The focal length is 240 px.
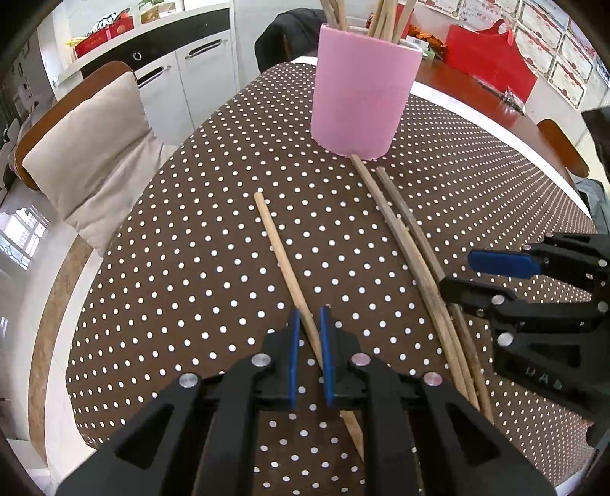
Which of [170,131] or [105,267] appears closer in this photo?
[105,267]

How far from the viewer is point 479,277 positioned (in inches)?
5.89

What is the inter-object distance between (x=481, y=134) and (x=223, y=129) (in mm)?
385

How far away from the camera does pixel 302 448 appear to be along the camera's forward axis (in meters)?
0.10

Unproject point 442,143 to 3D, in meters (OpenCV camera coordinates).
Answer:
(0.166, -0.137, 0.229)

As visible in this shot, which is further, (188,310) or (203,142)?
(203,142)

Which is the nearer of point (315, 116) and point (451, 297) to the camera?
point (451, 297)

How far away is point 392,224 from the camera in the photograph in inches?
6.27

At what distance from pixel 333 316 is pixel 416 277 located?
0.06m

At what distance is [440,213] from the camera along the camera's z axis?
0.17m

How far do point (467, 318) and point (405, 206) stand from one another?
9.8 centimetres

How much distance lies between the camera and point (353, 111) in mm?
154

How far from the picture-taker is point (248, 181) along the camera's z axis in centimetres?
17.2

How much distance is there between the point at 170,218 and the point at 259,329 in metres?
0.11

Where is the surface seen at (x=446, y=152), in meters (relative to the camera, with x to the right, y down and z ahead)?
(0.163, -0.119, 0.220)

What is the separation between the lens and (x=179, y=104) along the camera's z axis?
82.2cm

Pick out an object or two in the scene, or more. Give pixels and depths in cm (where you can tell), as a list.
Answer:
- dotted tablecloth [191,267]: 13.7 cm
- pink cup [362,95]: 14.0 cm
- beige cushion [92,153]

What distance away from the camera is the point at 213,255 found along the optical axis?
5.62 inches
